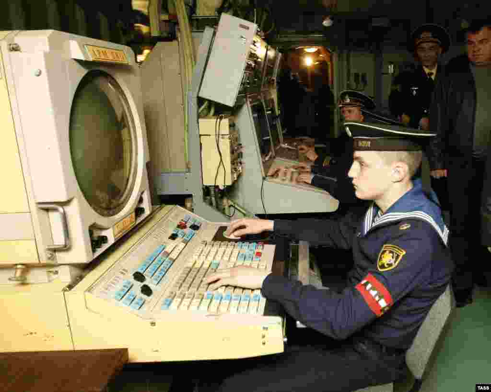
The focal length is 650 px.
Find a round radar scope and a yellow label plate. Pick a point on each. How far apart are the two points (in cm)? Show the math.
Round radar scope: pixel (102, 143), depth ~ 183.8 cm
Yellow label plate: pixel (106, 55), depth ~ 177.8 cm
Gap across the image ~ 23.9 cm
Depth gap = 183.8 - 177.8 = 6.0 cm
Total distance = sqrt(gap across the image**2 + depth gap**2) = sqrt(23.9**2 + 6.0**2) = 24.6 cm
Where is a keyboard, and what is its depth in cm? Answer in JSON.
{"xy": [182, 272], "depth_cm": 192.0}
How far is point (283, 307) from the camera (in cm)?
176.3
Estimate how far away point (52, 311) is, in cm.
169.6
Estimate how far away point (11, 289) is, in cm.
172.3
